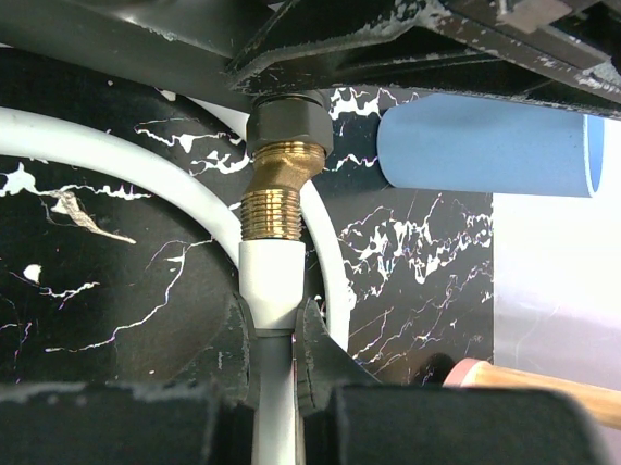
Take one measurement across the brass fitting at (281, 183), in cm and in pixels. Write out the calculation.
Physical size ~ 3.2 cm
Opposite edges: (268, 237), (293, 141)
Size in pixels = sqrt((293 - 268)**2 + (237 - 141)**2) = 99 px
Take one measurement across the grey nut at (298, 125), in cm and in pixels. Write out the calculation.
Physical size ~ 2.8 cm
Opposite edges: (247, 125), (332, 126)
Size in pixels = sqrt((332 - 247)**2 + (126 - 125)**2) = 85 px
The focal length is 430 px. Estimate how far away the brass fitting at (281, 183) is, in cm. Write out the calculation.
Depth = focal length * physical size / size in pixels = 430 * 3.2 / 99 = 13.9 cm
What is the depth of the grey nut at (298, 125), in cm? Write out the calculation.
Depth = focal length * physical size / size in pixels = 430 * 2.8 / 85 = 14.2 cm
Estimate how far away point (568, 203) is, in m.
0.467
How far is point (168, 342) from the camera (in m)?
0.185
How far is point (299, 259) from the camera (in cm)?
13.6
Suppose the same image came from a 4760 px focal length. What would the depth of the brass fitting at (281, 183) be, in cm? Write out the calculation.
Depth = focal length * physical size / size in pixels = 4760 * 3.2 / 99 = 153.9 cm
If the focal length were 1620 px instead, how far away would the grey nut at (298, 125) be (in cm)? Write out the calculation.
Depth = focal length * physical size / size in pixels = 1620 * 2.8 / 85 = 53.4 cm
